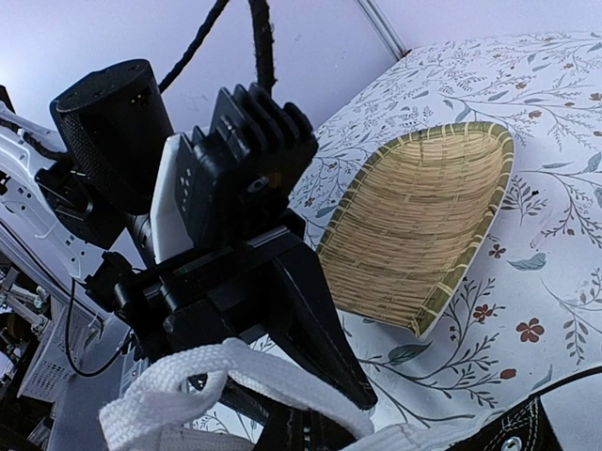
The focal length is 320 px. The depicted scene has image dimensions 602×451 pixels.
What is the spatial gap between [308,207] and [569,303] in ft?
1.096

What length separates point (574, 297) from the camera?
5.49 inches

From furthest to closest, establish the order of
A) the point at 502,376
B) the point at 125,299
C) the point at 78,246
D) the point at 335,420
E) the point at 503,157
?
the point at 78,246, the point at 503,157, the point at 502,376, the point at 125,299, the point at 335,420

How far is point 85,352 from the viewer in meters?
0.662

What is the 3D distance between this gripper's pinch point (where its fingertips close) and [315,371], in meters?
0.057

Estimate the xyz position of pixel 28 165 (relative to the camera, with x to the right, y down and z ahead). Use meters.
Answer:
(-0.245, -0.052, 0.211)

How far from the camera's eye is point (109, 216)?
0.204 metres

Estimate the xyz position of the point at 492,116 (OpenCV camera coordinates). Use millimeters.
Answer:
(214, -120, 303)

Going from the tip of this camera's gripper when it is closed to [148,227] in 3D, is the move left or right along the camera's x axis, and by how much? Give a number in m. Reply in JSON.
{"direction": "left", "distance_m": 0.089}

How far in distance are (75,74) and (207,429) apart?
0.681 meters

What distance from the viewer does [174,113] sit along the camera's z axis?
0.611 metres

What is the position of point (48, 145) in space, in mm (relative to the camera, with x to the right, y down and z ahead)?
(-234, -72, 226)

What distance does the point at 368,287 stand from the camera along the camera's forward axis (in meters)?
0.232

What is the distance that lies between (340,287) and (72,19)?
0.726m

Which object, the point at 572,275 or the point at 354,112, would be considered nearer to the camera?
the point at 572,275

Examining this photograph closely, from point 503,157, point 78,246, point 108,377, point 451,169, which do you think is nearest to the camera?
point 503,157

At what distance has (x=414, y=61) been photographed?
585 millimetres

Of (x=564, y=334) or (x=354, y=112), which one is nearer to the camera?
(x=564, y=334)

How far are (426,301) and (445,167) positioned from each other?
15.6cm

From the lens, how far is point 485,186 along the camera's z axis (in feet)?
0.737

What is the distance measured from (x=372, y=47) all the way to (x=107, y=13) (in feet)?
2.010

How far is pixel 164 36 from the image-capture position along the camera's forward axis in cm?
54.1

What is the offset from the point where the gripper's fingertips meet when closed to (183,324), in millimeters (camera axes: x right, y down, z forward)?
(-47, -14, 20)

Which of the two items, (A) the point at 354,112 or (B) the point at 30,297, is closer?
(A) the point at 354,112

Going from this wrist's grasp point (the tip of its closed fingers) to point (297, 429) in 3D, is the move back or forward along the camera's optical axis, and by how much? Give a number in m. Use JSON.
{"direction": "back", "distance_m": 0.028}

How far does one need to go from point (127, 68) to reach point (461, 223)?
248 mm

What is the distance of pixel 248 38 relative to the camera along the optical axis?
0.601 metres
